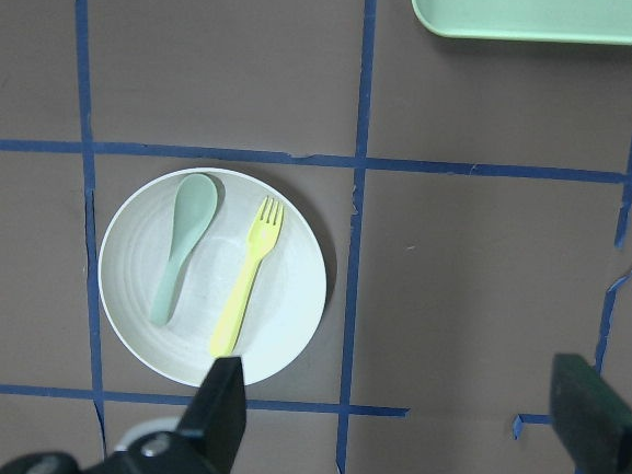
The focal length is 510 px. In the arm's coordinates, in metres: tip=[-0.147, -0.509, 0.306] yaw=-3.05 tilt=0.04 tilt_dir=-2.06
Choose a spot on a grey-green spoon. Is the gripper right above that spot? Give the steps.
Grey-green spoon: at (195, 198)
Spot straight below the gripper: (373, 228)
Error right in the picture ≈ -0.154 m
Error up in the picture ≈ 0.031 m
Picture right, in the arm's axes = (cos(yaw), sin(yaw)) = (cos(-3.05), sin(-3.05)) = (-0.996, -0.091)
Picture up, in the arm's axes = (-sin(yaw), cos(yaw)) = (0.091, -0.996)
Move = error right × picture right + error up × picture up = -0.154 × (-0.996, -0.091) + 0.031 × (0.091, -0.996) = (0.156, -0.017) m
New position = tip + move = (-0.147, -0.509) + (0.156, -0.017) = (0.009, -0.526) m
Distance to move = √(0.156² + (-0.017)²) = 0.157 m
Lined up (within 0.02 m)? 0.157 ≥ 0.02, so no
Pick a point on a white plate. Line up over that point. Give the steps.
White plate: at (288, 297)
Spot straight below the gripper: (373, 228)
Error right in the picture ≈ -0.079 m
Error up in the picture ≈ -0.062 m
Picture right, in the arm's axes = (cos(yaw), sin(yaw)) = (cos(-3.05), sin(-3.05)) = (-0.996, -0.091)
Picture up, in the arm's axes = (-sin(yaw), cos(yaw)) = (0.091, -0.996)
Move = error right × picture right + error up × picture up = -0.079 × (-0.996, -0.091) + (-0.062) × (0.091, -0.996) = (0.073, 0.069) m
New position = tip + move = (-0.147, -0.509) + (0.073, 0.069) = (-0.074, -0.440) m
Distance to move = √(0.073² + 0.069²) = 0.100 m
Lined up before moving (within 0.02 m)? 0.100 ≥ 0.02, so no
